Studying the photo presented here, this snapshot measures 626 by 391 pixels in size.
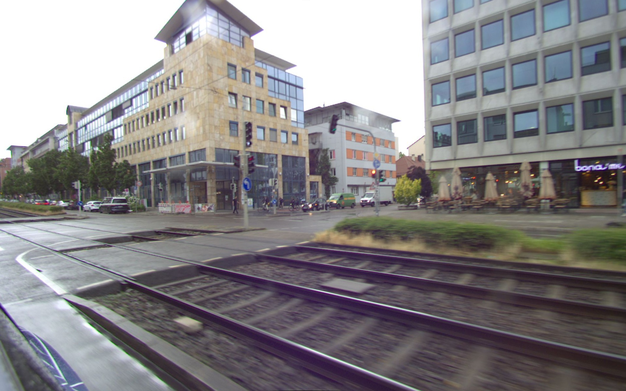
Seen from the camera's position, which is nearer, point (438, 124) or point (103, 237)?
point (103, 237)

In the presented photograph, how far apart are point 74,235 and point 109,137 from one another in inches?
1536

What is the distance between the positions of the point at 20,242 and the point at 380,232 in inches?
527

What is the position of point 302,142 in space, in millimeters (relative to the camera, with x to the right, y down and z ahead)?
(-783, -7278, 47373)

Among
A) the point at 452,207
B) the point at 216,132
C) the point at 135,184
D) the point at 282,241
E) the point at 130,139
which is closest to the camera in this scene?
the point at 282,241

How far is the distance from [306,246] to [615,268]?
21.7ft

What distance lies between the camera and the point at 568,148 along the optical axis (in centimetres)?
2073

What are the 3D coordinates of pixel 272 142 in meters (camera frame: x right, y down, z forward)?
(-4.68, -6.74, 43.04)

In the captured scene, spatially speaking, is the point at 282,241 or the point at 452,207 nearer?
the point at 282,241

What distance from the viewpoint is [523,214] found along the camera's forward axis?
18.4 meters

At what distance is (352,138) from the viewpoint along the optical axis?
58367mm

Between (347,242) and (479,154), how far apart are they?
19217 millimetres

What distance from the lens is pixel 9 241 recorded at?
42.0 ft

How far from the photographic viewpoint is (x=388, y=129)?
2715 inches

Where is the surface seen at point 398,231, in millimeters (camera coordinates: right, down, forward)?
(2415, 967, 8686)

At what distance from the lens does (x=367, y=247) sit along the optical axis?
884 centimetres

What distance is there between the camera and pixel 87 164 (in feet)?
199

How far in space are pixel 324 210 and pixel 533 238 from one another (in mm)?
26978

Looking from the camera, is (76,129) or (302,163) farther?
(76,129)

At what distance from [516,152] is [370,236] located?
18.7m

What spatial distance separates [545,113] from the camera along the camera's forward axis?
21.5m

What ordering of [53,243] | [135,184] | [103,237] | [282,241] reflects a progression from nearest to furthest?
1. [282,241]
2. [53,243]
3. [103,237]
4. [135,184]

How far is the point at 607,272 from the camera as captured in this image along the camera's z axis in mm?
5559
